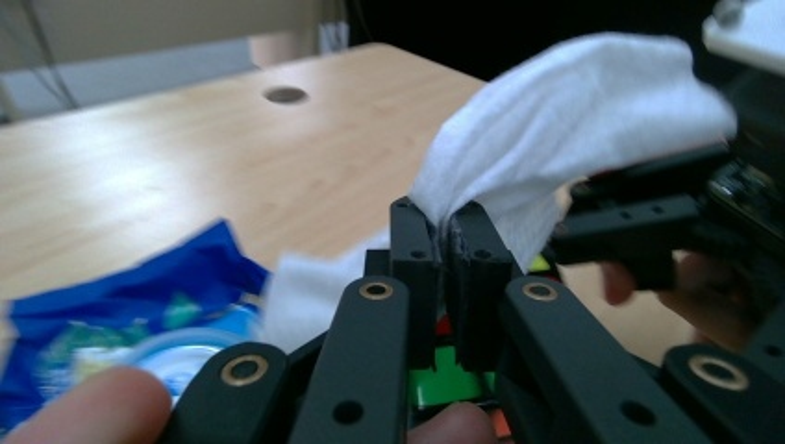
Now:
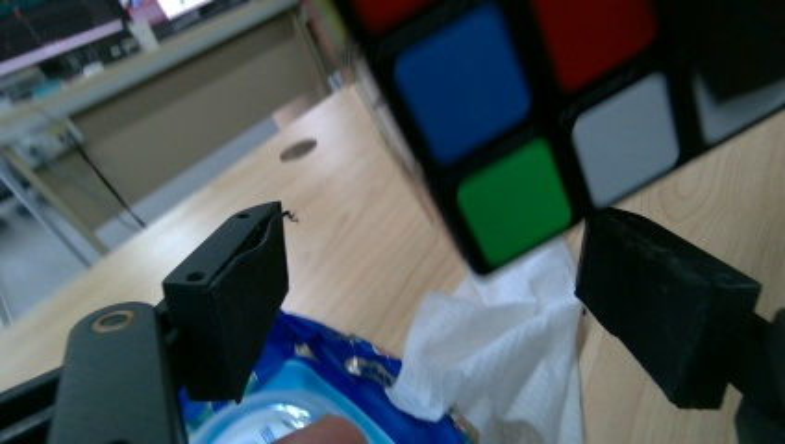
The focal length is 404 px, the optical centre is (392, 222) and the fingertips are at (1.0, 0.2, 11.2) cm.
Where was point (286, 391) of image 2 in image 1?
[227, 334]
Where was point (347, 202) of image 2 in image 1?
[324, 169]
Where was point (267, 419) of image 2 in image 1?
[203, 356]
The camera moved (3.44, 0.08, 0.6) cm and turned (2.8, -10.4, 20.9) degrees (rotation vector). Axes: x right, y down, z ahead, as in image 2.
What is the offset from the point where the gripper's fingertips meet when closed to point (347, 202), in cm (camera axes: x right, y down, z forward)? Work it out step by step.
Same point in image 1: (324, 169)
Lens distortion: small
Corrected for the turn = (324, 169) rotated by (-2.8, 10.4, -20.9) degrees = (386, 203)
Disparity in x = 386 - 347 = 39 px
Pixels from centre = 386 - 392 = -6 px
Depth = (focal length * move right - pixels from centre * move ahead) / disparity = (404 * 3.44 - (-6) * 0.6) / 39 = (1389.76 - (-3.6)) / 39 = 1393.36 / 39 = 35.7 cm
Right of the camera = (x - centre x) * depth / focal length = (347 - 392) * 35.7 / 404 = -4.0 cm
Down from the camera = (y - centre y) * depth / focal length = (202 - 222) * 35.7 / 404 = -1.8 cm
From the fingertips = (right, down, depth) - fingertips = (-4.0, -1.8, 35.7) - (1.0, 0.2, 11.2) = (-5.0, -2.0, 24.5) cm
Would closing now pinch that exact spot? no
